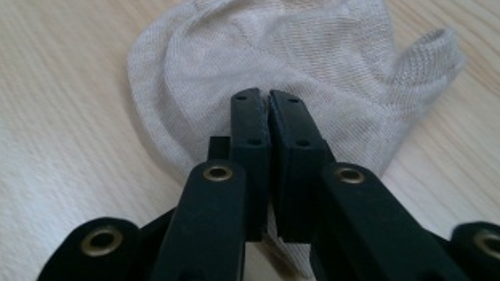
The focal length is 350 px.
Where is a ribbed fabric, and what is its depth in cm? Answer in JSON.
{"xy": [294, 36], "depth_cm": 12.6}
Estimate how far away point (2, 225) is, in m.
0.100
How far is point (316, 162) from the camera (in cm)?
7.7
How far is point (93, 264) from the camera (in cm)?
5.5
